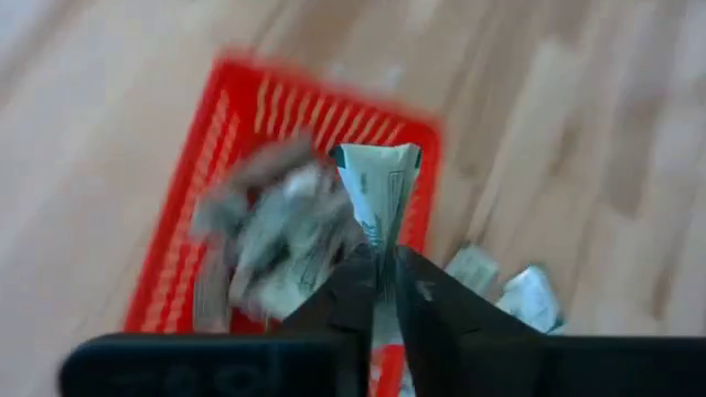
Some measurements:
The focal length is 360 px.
Query: Is the red basket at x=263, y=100 within 40mm of the gripper's line of approach?
Result: No.
Query: if the hand moves 50mm straight ahead, does it still fall short of the red basket
Result: Yes.
